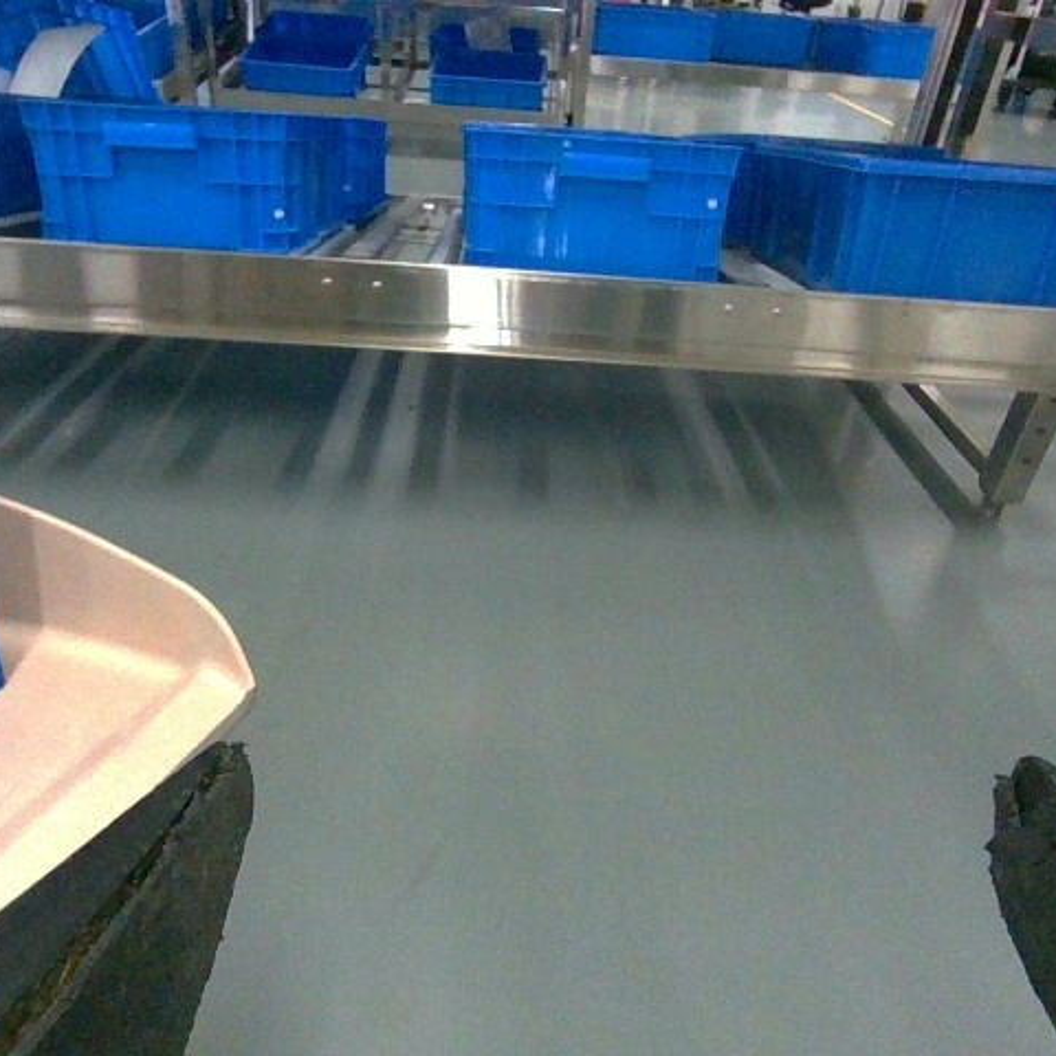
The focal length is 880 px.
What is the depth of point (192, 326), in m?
1.088
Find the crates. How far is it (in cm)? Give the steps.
Pixel: (603, 199)
Endpoints: (465, 193), (726, 211)
Apparent size = √((726 - 465)² + (211 - 193)²) = 262 px
Real size ≈ 31.3 cm
Depth = focal length × real size / apparent size = 880 × 31.3 / 262 = 105.1 cm
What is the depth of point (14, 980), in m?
0.065
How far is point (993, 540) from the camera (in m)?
1.268
